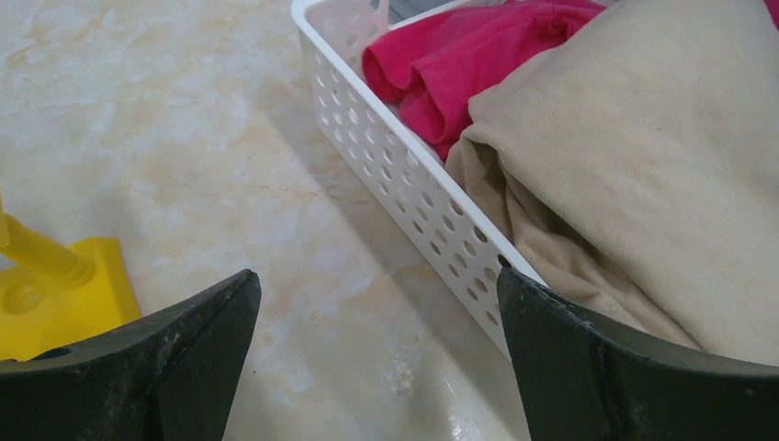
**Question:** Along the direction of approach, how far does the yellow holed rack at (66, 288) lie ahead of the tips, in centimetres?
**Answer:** Around 1.7 cm to go.

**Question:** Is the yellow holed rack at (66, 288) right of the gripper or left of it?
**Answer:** Left, I think.

